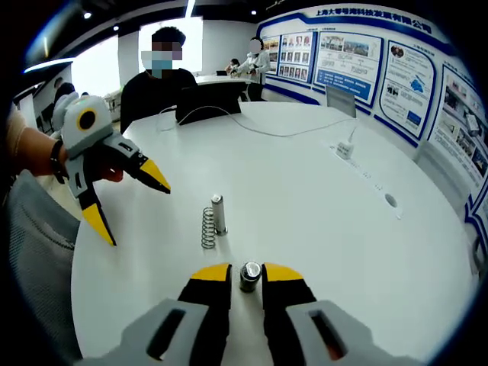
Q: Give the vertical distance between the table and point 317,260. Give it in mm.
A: 0
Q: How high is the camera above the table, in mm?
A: 169
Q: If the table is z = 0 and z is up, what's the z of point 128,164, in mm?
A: 78
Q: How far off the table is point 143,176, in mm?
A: 65
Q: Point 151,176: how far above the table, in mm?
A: 65
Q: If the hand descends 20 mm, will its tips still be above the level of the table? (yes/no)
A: yes
